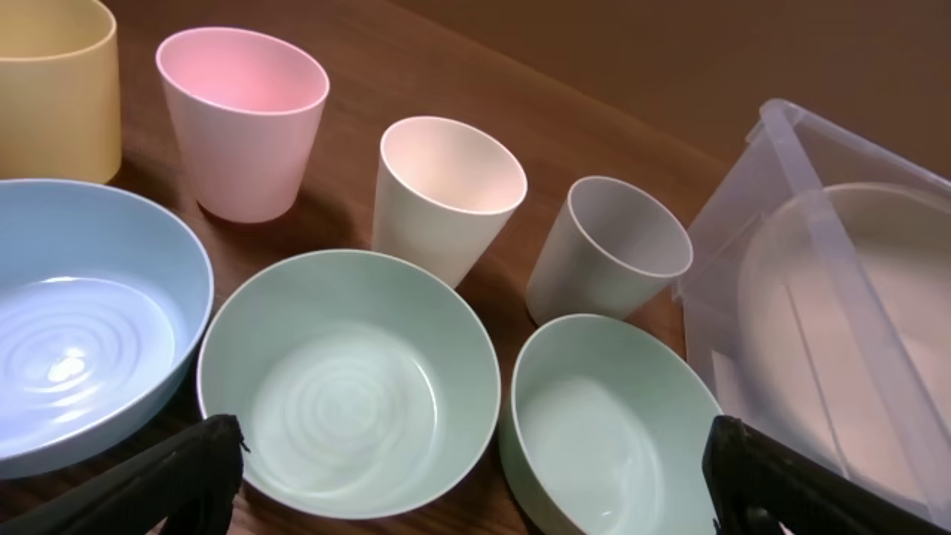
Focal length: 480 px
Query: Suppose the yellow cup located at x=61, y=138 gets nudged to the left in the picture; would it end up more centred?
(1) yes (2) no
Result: (2)
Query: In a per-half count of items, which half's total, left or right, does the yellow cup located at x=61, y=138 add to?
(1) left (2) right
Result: (1)
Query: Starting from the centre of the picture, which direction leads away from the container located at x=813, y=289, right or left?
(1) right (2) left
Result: (2)
